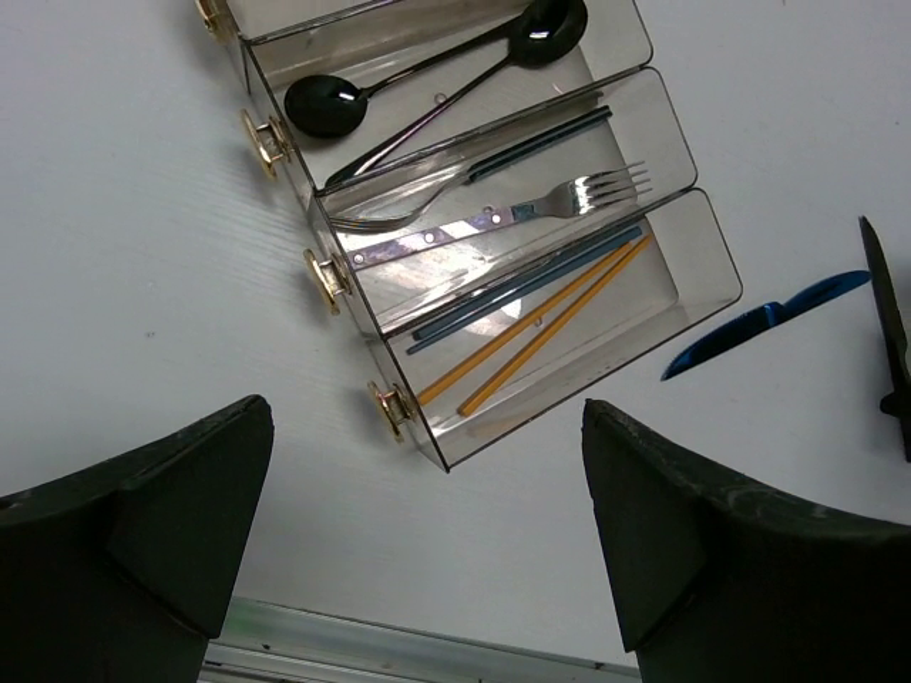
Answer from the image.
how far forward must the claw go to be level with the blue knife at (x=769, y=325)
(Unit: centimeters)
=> approximately 20.8 centimetres
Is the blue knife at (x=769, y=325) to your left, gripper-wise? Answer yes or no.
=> no
